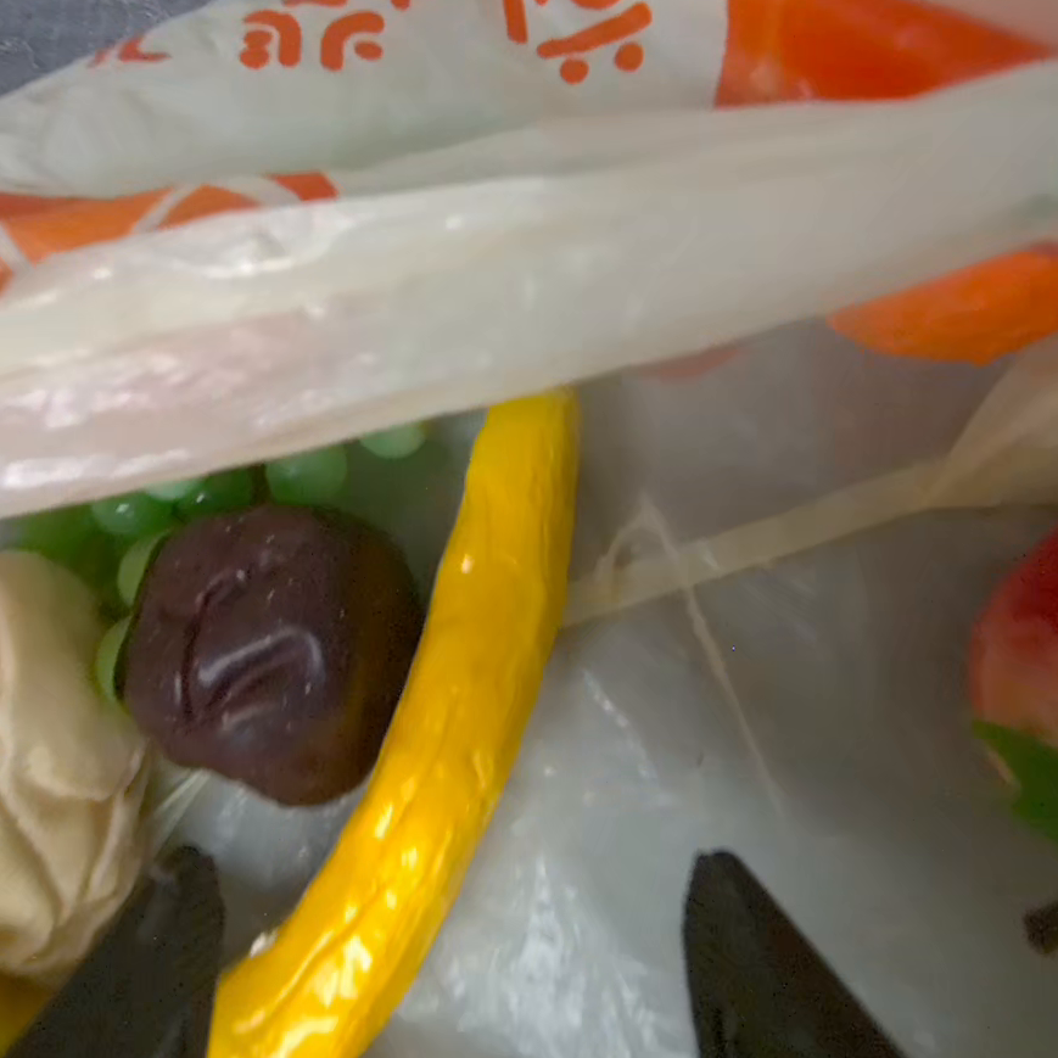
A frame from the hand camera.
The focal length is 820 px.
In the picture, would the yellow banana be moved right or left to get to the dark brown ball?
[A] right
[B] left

[B]

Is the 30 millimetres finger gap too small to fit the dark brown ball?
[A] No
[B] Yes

[B]

